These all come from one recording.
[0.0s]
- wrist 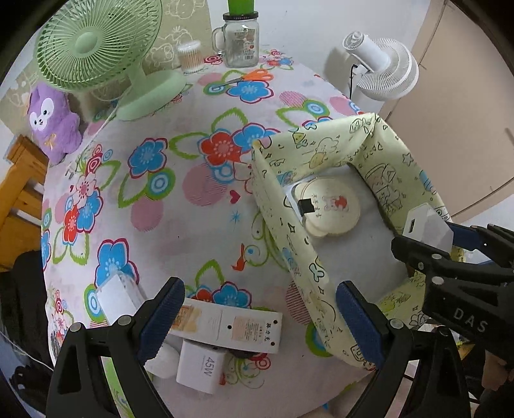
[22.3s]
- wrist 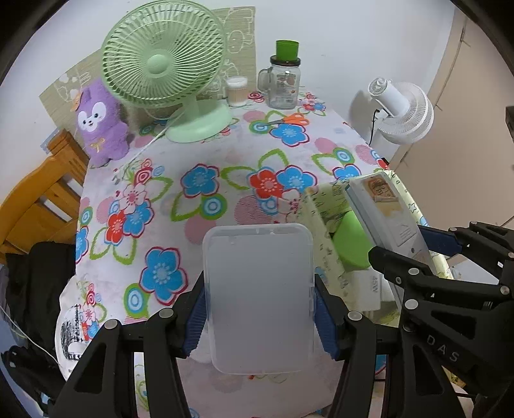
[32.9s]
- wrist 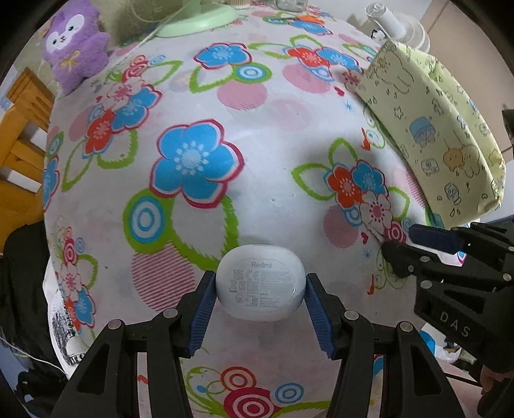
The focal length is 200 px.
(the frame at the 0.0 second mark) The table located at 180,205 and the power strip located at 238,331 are 16.5 cm apart.
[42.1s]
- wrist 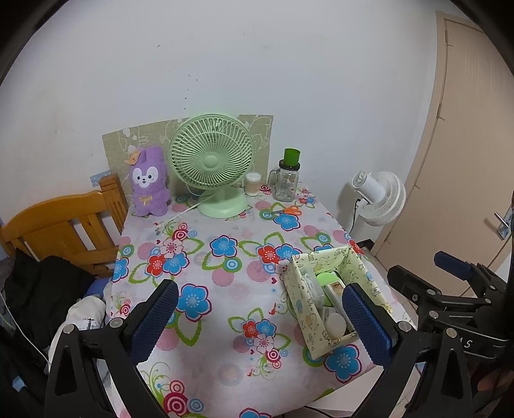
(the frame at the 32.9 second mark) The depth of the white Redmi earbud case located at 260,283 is 10.4 cm.
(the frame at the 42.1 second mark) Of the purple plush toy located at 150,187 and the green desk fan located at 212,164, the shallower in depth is the green desk fan.
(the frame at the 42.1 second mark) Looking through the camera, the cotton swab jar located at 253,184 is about 69.9 cm away.
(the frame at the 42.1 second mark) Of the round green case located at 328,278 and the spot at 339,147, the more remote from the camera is the spot at 339,147.
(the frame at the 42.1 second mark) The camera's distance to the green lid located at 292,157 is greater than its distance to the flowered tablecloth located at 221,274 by 14.9 cm.
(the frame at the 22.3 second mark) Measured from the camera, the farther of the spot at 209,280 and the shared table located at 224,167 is the shared table located at 224,167.
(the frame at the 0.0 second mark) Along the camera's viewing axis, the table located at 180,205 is 23.9 cm out.
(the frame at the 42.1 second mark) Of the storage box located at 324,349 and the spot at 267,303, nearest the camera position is the storage box located at 324,349.
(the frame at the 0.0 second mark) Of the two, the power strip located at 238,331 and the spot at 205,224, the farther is the spot at 205,224.
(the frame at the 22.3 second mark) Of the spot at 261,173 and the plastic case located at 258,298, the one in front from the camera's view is the plastic case located at 258,298.
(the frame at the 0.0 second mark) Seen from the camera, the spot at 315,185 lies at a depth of 22.7 cm.
